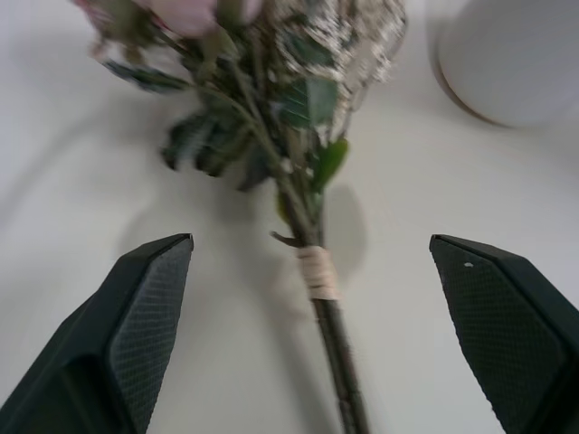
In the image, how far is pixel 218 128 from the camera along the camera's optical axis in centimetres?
14.9

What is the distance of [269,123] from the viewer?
141 mm

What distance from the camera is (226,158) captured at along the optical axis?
0.509ft

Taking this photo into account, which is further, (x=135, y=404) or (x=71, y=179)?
(x=71, y=179)

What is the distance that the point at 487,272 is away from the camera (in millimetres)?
76

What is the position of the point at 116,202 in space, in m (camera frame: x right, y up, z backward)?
(-0.082, 0.007, -0.167)

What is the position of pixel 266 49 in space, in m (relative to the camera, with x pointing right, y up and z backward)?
(-0.009, 0.065, -0.136)

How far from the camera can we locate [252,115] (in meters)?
0.142

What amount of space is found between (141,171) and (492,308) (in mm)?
157

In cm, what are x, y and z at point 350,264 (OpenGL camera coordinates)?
(2.8, -2.2, -16.4)

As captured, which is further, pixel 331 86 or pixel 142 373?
pixel 331 86

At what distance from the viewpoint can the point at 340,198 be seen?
0.176 metres

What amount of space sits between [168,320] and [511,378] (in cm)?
7.2

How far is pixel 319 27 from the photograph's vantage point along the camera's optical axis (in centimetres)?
13.4

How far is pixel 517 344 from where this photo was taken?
0.067m

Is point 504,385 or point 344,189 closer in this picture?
point 504,385

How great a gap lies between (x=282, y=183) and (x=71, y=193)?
104mm

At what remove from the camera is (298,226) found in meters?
0.146

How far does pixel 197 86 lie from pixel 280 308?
0.327ft

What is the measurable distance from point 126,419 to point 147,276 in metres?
0.026

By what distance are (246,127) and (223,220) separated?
4.5 cm
